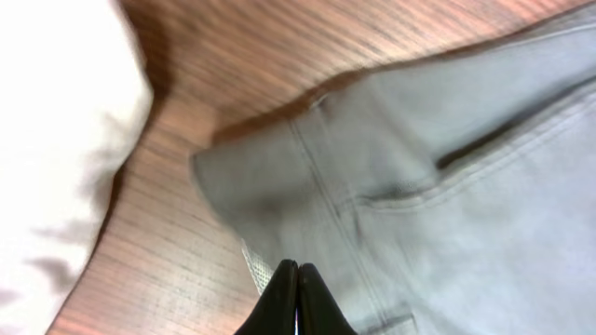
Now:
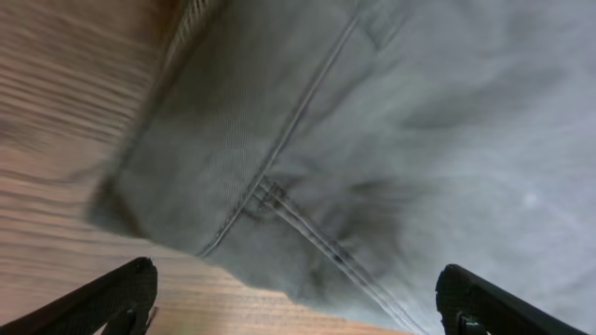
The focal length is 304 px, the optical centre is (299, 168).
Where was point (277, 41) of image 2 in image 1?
out of view
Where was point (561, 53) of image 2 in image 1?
out of view
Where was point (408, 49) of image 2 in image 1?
out of view
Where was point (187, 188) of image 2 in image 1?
out of view
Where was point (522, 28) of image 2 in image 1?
out of view
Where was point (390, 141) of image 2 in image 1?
out of view
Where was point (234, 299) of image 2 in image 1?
out of view
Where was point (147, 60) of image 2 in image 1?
out of view
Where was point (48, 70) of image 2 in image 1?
out of view
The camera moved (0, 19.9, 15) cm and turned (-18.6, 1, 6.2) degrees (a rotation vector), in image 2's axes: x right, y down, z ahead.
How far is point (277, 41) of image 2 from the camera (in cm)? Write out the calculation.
Match in image 1: out of view, so can't triangulate
Depth ≈ 9.9 cm
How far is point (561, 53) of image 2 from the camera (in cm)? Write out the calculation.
Match in image 1: out of view, so can't triangulate
Depth ≈ 10.9 cm
